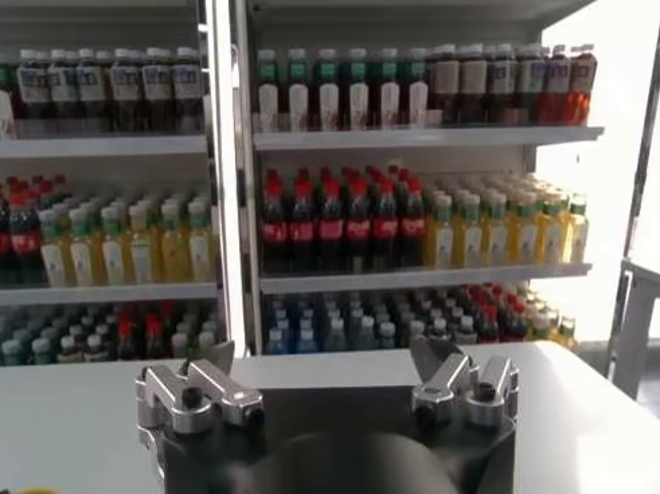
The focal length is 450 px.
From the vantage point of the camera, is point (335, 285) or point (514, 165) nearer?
point (335, 285)

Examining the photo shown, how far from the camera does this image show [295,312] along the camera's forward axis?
4.394 feet

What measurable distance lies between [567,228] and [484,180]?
285 mm

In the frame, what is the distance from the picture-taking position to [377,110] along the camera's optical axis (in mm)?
1135

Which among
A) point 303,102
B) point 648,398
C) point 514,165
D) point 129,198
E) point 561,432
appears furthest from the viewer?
point 648,398

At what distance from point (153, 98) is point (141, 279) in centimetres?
45.0

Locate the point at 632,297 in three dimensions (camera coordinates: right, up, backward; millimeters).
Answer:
(706, -118, -1060)

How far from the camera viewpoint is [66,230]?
3.622 ft

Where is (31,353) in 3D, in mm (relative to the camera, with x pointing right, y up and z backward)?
(-806, -288, -1160)

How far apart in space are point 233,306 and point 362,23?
0.916 metres

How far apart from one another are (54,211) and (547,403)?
1.129 metres

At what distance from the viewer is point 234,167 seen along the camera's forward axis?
97.3 centimetres

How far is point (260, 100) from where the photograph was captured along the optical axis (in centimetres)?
106.7

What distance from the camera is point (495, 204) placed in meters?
1.161

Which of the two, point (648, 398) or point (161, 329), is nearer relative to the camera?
point (161, 329)

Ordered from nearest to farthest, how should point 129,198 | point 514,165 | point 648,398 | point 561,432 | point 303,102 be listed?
point 561,432 < point 303,102 < point 129,198 < point 514,165 < point 648,398

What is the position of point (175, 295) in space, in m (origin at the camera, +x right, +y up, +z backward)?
(-0.393, -0.124, -1.115)

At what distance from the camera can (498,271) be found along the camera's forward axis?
118.2 centimetres

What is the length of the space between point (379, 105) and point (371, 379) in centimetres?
77.5

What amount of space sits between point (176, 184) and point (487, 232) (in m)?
0.939

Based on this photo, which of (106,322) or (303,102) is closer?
(303,102)

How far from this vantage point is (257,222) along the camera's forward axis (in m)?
1.129

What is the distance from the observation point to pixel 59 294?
1.078 m
